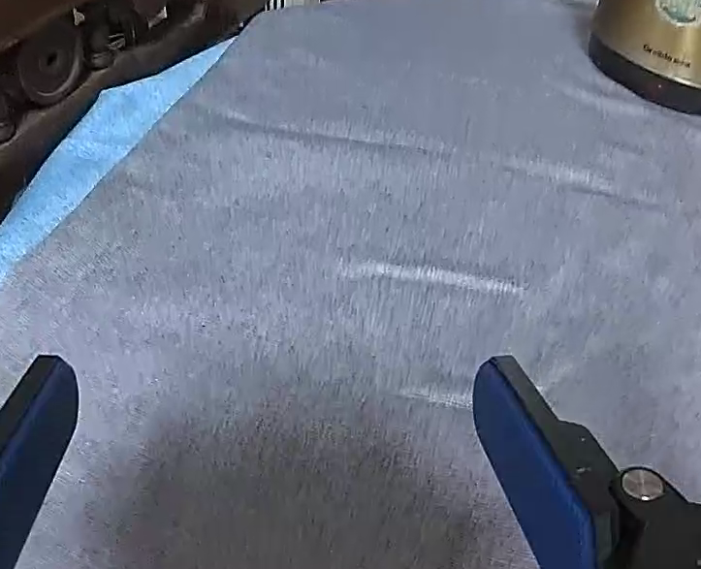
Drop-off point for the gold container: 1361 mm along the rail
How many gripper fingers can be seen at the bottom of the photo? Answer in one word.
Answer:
Two
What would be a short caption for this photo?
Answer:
Robot gripper above a wrinkled grey cloth
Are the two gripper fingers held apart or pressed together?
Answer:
The gripper fingers are held apart.
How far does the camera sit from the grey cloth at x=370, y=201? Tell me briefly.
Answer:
The grey cloth at x=370, y=201 lies at roughly 32.6 centimeters from the camera.
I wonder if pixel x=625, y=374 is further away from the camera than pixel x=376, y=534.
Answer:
yes
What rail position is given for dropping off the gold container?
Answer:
The drop-off position is 1361 mm along the rail.
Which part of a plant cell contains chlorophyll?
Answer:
The chloroplasts
